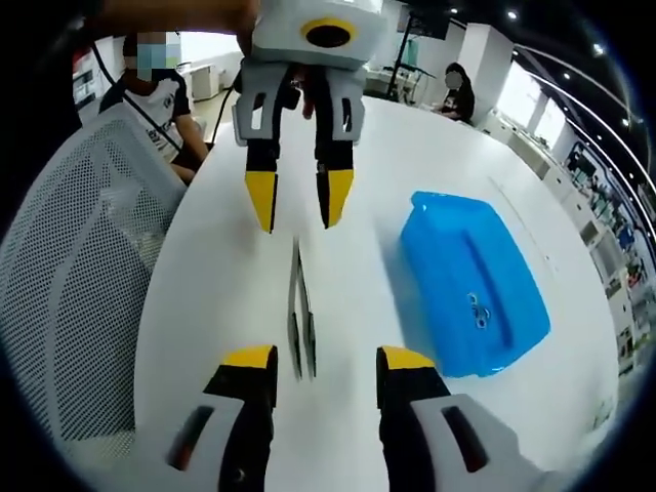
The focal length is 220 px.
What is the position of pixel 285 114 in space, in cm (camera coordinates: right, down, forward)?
(-10.1, -30.1, 40.6)

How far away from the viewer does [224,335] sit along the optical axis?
0.14 metres

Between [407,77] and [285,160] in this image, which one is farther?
[407,77]

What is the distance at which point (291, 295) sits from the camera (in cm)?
16.9

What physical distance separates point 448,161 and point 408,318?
0.36 metres

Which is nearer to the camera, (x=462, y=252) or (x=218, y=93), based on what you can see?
(x=462, y=252)

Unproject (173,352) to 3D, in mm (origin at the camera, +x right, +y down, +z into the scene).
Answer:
(-122, 79, 121)

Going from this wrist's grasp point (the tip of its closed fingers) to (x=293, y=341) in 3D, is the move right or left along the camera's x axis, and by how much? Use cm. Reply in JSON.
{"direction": "left", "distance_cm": 3.1}

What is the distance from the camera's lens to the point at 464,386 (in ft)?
0.44

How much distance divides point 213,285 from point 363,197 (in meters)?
0.19

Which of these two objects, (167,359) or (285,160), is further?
(285,160)

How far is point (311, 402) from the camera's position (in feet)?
0.40

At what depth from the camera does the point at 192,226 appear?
0.20 meters

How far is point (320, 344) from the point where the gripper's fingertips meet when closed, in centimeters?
2.7

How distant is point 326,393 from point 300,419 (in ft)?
0.09

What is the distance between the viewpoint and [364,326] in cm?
16.1

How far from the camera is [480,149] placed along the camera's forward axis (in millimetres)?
509

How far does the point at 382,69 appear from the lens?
1638 millimetres

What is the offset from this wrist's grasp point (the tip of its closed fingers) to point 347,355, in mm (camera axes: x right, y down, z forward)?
(8, 16, 21)

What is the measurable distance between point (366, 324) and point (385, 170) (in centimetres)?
23.1

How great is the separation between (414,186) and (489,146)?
635 mm

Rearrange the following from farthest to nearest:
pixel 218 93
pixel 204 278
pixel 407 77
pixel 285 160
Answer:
1. pixel 218 93
2. pixel 407 77
3. pixel 285 160
4. pixel 204 278

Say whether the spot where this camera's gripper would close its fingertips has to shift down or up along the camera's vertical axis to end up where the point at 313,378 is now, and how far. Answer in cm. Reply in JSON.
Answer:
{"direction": "down", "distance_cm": 2.8}

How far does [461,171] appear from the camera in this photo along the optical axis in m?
0.36

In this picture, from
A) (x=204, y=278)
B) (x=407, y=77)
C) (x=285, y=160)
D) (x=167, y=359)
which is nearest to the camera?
(x=167, y=359)

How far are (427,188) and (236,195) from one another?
265 mm

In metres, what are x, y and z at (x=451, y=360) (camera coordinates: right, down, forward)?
(0.091, 0.084, 0.131)
